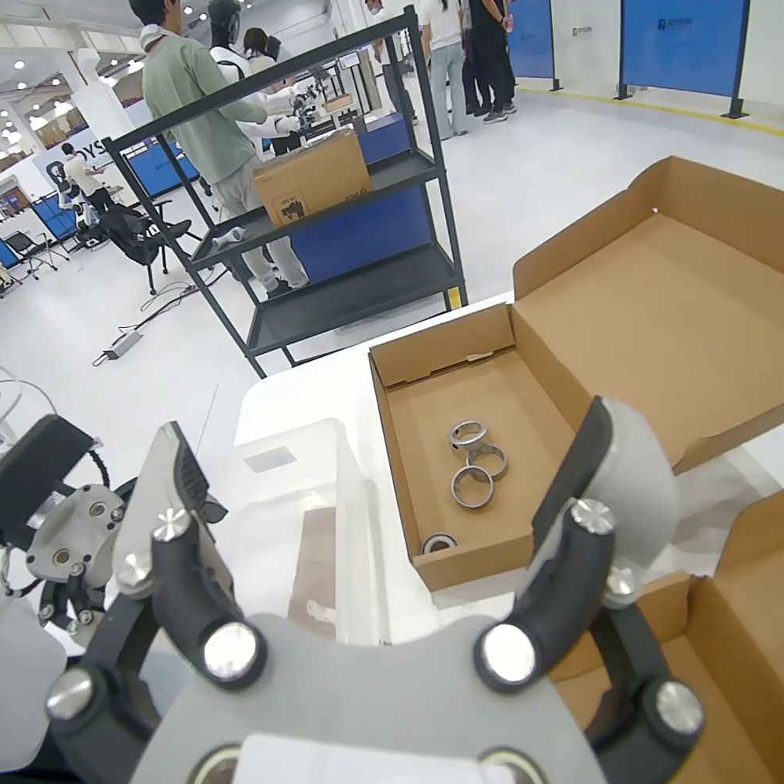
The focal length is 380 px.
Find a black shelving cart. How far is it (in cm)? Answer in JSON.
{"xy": [421, 272], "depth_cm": 142.8}
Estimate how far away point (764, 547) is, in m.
0.237
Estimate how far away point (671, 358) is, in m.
0.353
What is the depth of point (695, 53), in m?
2.679
